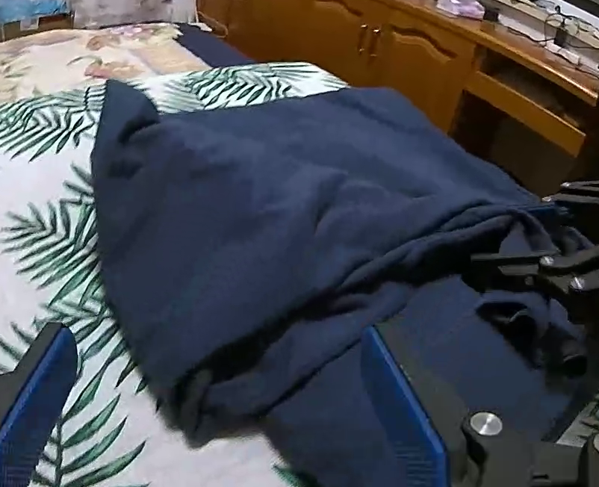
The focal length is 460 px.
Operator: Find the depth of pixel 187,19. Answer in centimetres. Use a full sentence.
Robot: The camera is separated from pixel 187,19 by 209.6 centimetres.
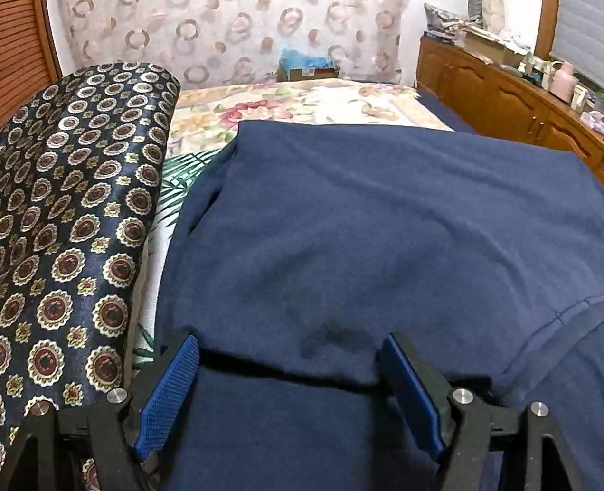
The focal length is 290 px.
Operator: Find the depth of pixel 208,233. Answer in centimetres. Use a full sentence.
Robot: The camera is separated from pixel 208,233 by 14.4 centimetres.
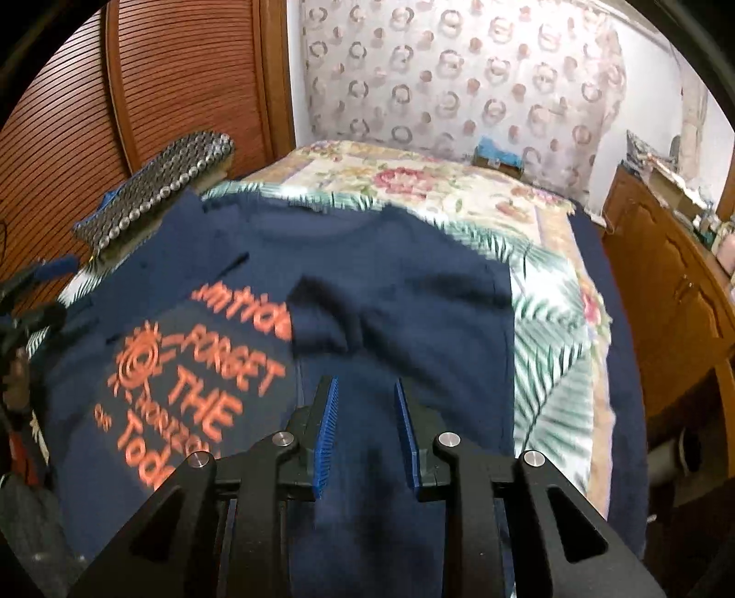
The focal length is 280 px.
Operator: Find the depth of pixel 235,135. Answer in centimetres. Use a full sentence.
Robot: The camera is separated from pixel 235,135 by 91.7 centimetres.
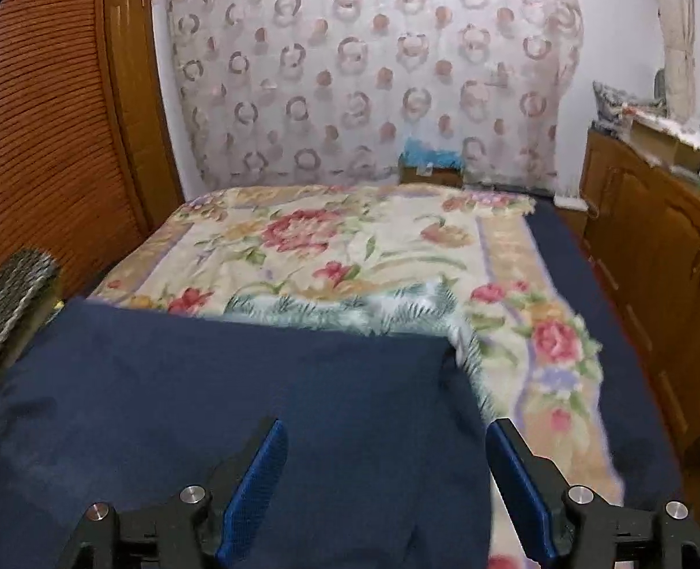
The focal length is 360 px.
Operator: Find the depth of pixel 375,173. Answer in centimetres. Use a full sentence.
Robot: The camera is separated from pixel 375,173 by 195.9 centimetres.
